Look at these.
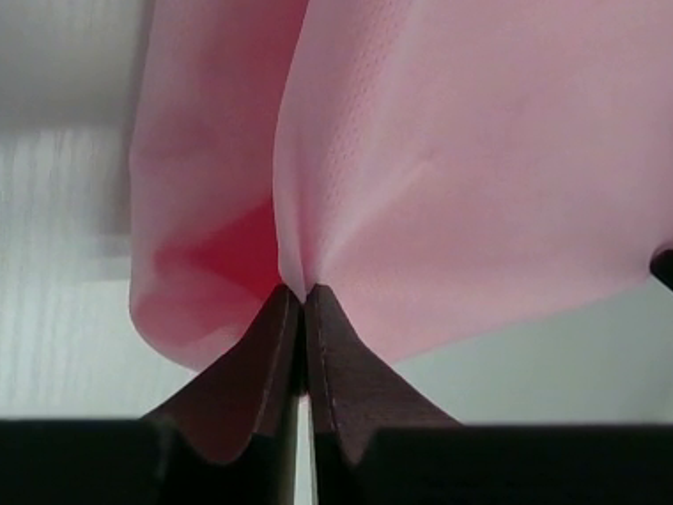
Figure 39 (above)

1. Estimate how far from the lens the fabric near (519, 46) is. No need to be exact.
~203 millimetres
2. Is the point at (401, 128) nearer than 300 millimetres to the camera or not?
Yes
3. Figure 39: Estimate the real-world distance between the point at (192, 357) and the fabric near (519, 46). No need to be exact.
~127 millimetres
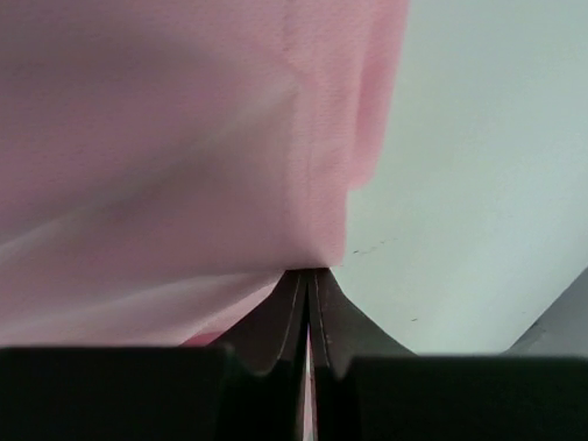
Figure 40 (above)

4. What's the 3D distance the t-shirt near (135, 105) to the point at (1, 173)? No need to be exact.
~30 millimetres
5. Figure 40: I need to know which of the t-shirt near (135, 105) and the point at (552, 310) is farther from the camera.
The point at (552, 310)
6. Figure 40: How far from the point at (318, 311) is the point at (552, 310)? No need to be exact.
~462 millimetres
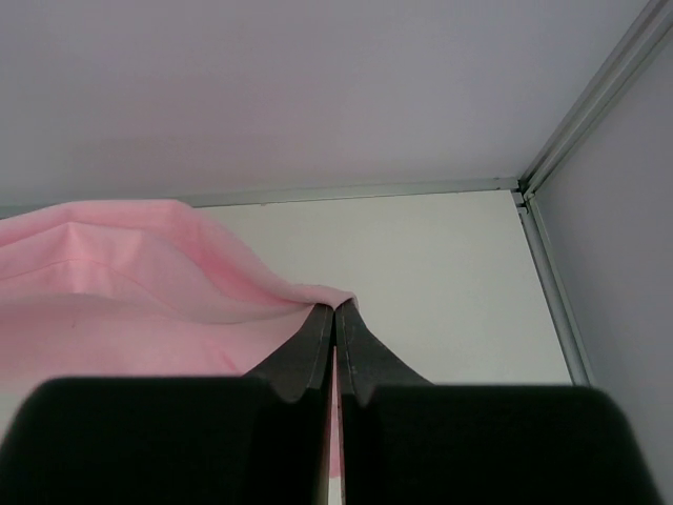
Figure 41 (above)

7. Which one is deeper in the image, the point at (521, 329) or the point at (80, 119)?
The point at (521, 329)
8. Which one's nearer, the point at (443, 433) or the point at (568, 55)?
The point at (443, 433)
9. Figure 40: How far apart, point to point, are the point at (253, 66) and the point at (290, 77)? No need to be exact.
~10 millimetres
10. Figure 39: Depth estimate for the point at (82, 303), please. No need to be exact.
~187 millimetres
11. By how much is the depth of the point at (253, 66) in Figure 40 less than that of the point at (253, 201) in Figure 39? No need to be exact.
72 millimetres
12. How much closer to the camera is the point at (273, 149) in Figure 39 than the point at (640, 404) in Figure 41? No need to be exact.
347 millimetres
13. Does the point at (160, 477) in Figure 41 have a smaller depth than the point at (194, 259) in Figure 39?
Yes
